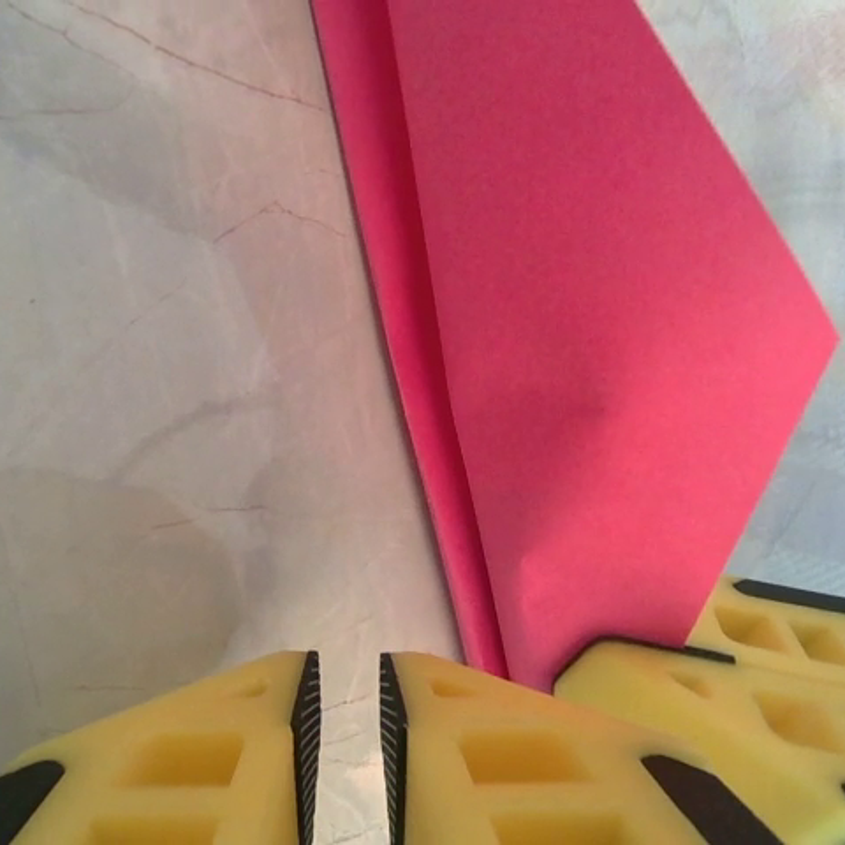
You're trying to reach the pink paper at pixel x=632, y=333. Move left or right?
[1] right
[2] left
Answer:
[1] right
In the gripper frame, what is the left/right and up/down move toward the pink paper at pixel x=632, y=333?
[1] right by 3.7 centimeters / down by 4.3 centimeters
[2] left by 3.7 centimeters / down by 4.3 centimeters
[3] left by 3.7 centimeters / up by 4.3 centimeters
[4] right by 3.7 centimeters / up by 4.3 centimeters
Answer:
[4] right by 3.7 centimeters / up by 4.3 centimeters
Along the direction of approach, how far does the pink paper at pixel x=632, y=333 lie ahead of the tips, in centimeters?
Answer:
1.9 centimeters
